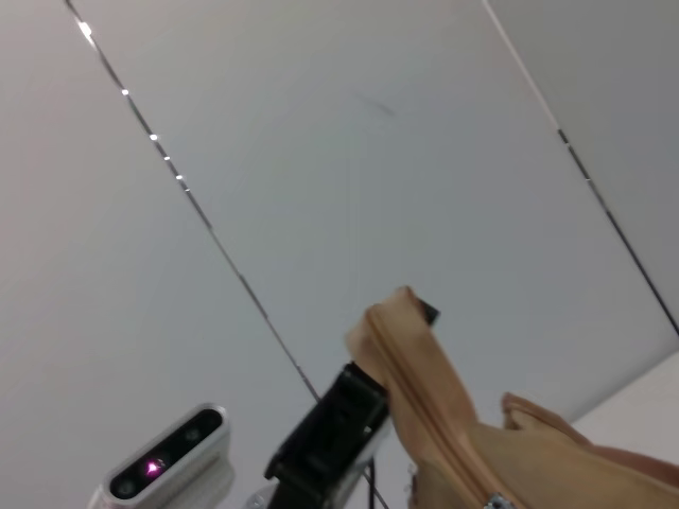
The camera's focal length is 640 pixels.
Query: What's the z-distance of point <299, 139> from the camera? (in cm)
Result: 71.4
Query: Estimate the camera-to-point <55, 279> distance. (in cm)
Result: 68.6
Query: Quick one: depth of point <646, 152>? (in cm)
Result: 70.9
